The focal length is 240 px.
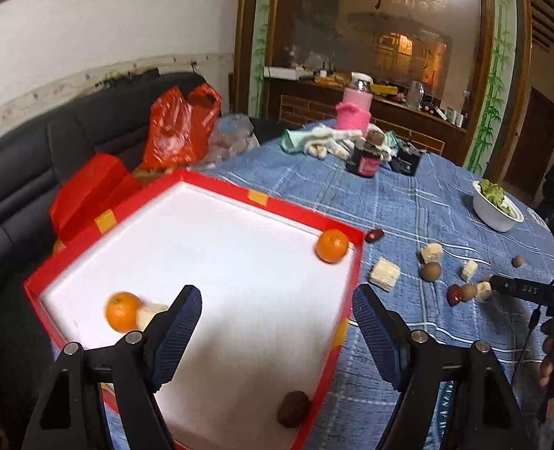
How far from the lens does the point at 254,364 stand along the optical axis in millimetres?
158

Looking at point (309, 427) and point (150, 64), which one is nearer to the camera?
point (309, 427)

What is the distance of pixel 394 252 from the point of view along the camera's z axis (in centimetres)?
27.9

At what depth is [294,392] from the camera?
0.433ft

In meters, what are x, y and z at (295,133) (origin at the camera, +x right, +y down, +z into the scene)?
(0.036, -0.174, 0.438)

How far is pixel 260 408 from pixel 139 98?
1256 millimetres

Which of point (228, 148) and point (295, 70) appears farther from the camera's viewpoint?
point (295, 70)

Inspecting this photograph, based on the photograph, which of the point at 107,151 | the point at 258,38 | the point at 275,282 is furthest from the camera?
the point at 258,38

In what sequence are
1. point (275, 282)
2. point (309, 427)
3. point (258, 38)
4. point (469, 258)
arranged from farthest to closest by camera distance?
point (258, 38)
point (469, 258)
point (275, 282)
point (309, 427)

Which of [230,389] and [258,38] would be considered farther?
[258,38]

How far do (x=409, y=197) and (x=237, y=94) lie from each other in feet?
4.957

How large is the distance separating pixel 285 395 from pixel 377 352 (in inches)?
3.98

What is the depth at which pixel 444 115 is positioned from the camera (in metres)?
0.932

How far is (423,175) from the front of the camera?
47.8 centimetres

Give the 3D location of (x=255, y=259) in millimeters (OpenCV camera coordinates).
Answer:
(-22, 35, 241)

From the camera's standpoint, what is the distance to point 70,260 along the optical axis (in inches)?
7.06

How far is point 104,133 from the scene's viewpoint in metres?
0.790

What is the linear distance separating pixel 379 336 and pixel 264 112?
5.192 ft

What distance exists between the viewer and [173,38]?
1.050 meters

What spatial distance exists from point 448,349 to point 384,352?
2.5 cm

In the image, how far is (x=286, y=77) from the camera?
1.193 meters

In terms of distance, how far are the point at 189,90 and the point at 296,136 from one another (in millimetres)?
1047

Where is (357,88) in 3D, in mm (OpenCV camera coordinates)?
(181, -308, 464)
